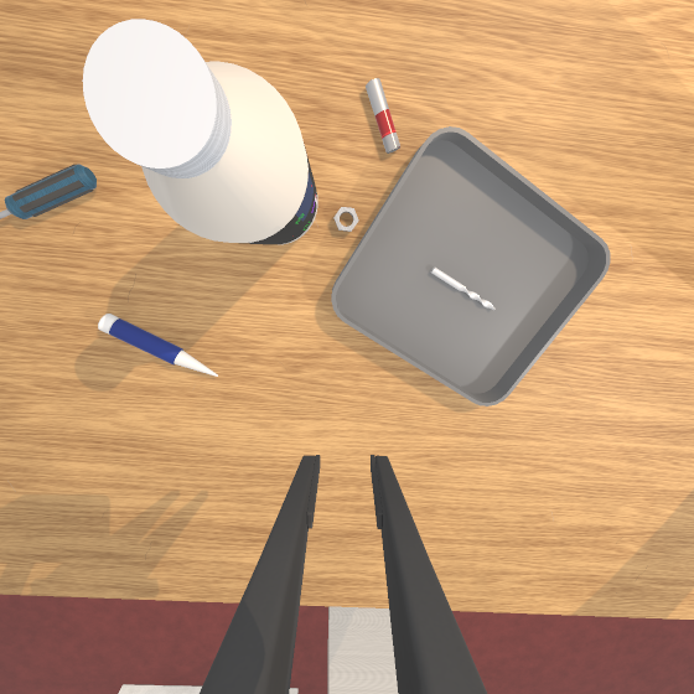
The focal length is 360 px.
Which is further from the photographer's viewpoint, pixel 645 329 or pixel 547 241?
pixel 645 329

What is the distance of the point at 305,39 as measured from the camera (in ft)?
0.78

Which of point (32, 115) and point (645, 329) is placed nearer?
point (32, 115)

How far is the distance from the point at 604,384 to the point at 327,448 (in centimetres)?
25.1

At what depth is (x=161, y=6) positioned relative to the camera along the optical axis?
22.9 centimetres

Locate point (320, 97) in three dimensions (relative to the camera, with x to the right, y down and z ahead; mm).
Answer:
(-18, -173, 246)

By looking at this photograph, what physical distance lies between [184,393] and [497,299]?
0.27 metres

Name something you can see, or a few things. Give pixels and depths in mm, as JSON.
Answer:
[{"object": "battery", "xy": [382, 115], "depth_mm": 241}, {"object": "marker", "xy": [150, 343], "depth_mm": 273}, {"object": "tray", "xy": [482, 252], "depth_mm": 275}, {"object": "nut", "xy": [346, 211], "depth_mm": 258}, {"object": "bottle", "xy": [191, 133], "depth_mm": 85}]

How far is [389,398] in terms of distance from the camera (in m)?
0.31

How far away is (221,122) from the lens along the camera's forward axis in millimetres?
88

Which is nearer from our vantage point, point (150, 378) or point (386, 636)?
point (150, 378)

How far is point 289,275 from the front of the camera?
0.28m

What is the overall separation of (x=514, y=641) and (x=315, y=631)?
91.7cm

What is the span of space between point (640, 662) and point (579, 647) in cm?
33.9

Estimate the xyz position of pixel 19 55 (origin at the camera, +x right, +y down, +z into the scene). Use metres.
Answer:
(-0.214, -0.191, 0.233)

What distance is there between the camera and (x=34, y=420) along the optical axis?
0.988 ft

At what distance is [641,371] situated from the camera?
311mm

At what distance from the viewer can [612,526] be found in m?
0.36
